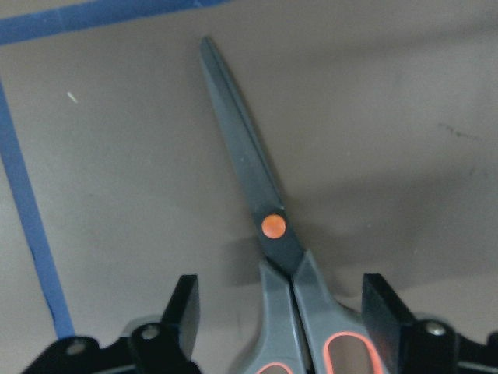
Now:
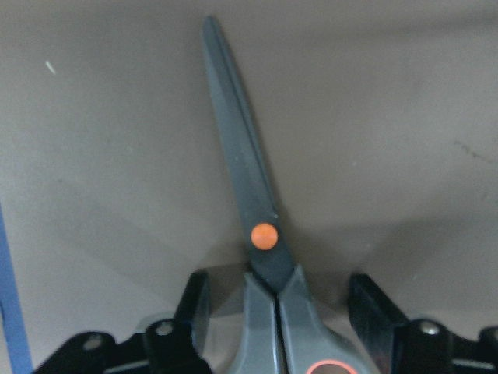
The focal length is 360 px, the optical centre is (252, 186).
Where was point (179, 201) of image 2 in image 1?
[195, 202]
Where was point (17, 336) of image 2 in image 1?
[67, 334]
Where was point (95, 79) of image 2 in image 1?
[111, 103]
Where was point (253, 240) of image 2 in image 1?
[264, 230]
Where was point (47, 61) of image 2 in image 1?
[68, 92]
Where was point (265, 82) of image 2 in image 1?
[260, 89]
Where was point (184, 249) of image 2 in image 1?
[204, 245]
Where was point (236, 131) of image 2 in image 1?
[239, 135]
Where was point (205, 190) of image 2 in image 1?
[217, 190]
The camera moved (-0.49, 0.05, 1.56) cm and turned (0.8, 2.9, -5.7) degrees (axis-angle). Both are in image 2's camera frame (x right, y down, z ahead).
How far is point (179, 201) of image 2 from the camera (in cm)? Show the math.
In image 1: (195, 202)
Lens distortion: small
Without the rotation = (195, 202) rotated by (-0.8, -2.9, 5.7) degrees = (175, 200)
Parallax in x = 175 - 179 = -4 px, too small to triangulate
Estimated depth: about 13.6 cm
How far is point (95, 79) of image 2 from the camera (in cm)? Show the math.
In image 1: (111, 103)
Lens distortion: small
Without the rotation = (111, 103) rotated by (-0.8, -2.9, 5.7) degrees = (99, 92)
Parallax in y = 92 - 79 = 13 px
Pixels from centre = 92 - 186 = -94 px
Depth = (focal length * move down - pixels from centre * move ahead) / parallax = (360 * 0.05 - (-94) * 1.56) / 13 = (18 - (-146.64)) / 13 = 164.64 / 13 = 12.7 cm
